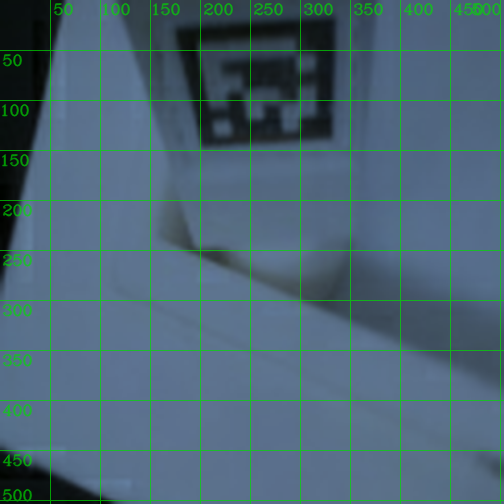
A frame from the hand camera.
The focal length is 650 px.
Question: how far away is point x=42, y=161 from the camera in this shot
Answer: 12.5 centimeters

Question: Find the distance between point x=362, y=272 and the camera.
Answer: 14.7 centimeters

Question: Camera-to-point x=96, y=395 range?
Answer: 11.8 centimeters

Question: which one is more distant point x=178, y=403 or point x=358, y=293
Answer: point x=358, y=293

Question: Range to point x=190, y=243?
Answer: 12.5 centimeters

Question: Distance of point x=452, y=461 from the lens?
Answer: 11.2 centimeters

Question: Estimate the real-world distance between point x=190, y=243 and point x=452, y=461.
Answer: 5.3 centimeters

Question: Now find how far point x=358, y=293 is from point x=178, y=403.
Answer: 4.9 centimeters

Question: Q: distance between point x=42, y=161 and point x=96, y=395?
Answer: 2.8 centimeters

